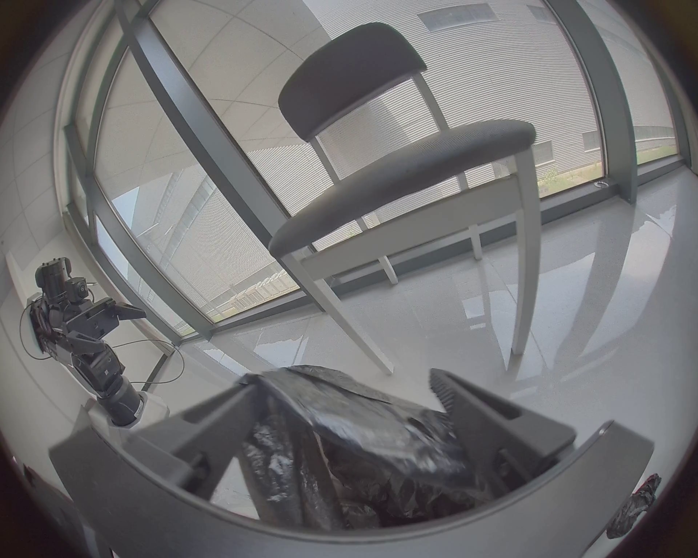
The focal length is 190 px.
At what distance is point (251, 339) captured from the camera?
1.012 m

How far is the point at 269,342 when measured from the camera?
2.900 feet

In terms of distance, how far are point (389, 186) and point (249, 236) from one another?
0.838 m

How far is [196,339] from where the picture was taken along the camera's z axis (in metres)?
1.640

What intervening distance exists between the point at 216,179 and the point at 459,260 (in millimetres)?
896

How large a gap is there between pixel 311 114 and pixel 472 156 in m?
0.469

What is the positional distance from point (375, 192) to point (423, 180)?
0.158 ft

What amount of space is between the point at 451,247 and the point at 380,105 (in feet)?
1.731

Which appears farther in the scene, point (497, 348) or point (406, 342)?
point (406, 342)

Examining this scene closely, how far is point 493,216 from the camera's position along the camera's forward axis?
0.171m

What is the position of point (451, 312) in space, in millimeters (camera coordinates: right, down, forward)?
(299, 96, 503)

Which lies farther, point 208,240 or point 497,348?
point 208,240

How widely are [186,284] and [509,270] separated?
6.116ft

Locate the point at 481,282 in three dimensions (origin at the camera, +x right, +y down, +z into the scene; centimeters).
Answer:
(41.2, 1.0, 51.2)

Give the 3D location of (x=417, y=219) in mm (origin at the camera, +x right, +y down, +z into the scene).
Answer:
(77, -66, 197)

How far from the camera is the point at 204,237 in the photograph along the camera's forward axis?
866 millimetres

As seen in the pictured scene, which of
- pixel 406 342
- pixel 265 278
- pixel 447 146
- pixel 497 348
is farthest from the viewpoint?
pixel 265 278

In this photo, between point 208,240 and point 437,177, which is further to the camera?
point 208,240

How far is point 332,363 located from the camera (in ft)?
1.974

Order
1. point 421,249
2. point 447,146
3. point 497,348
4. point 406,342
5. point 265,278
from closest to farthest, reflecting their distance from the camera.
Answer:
point 447,146, point 497,348, point 406,342, point 421,249, point 265,278

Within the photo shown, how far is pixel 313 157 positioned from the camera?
0.592 m

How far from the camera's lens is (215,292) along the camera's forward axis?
113.8 cm

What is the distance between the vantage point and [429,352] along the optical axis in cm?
45.4
